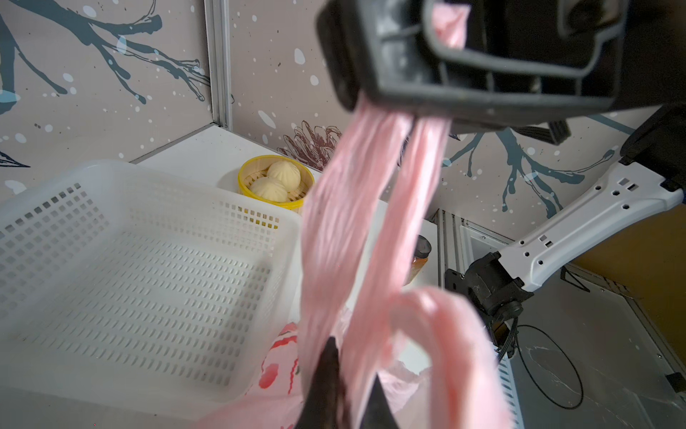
**How far forward of the tool tip is the white perforated basket at (151, 273), along the tool axis? Reply in plain English.**
22.6 cm along the approach axis.

**Relative to the hand, does the white perforated basket at (151, 273) fall on the left or right? Reply in plain English.**
Easy: left.

